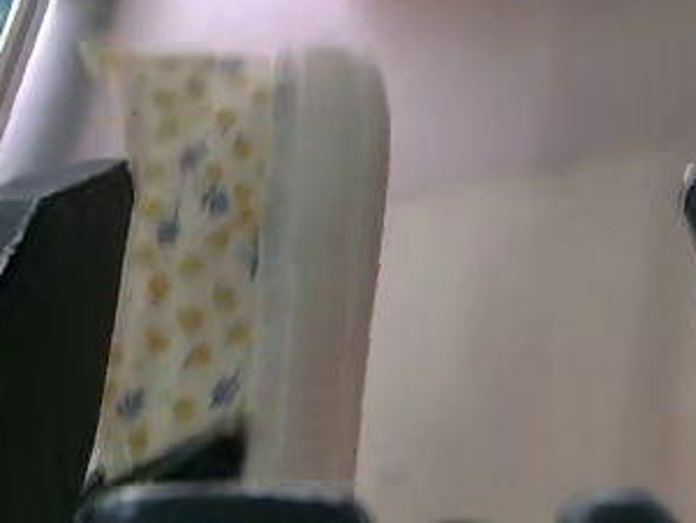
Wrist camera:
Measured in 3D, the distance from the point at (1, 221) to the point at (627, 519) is 5 centimeters.
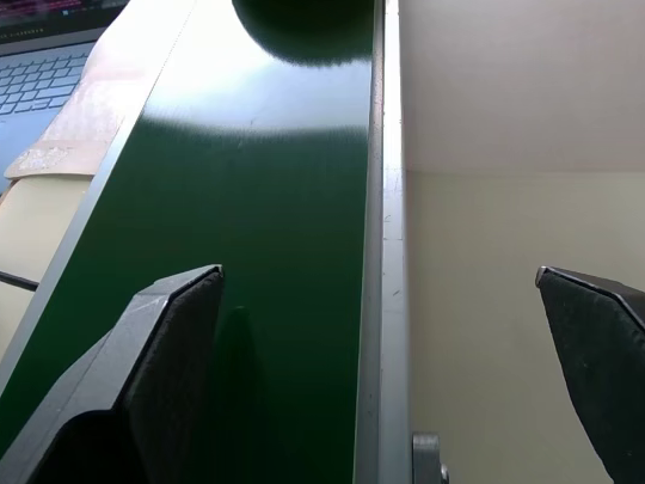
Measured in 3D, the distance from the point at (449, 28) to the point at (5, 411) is 27 centimeters.
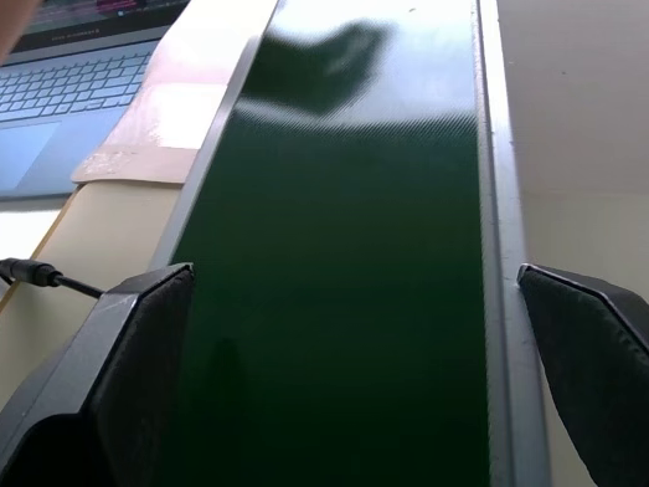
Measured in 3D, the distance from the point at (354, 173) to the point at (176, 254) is 5 centimeters.
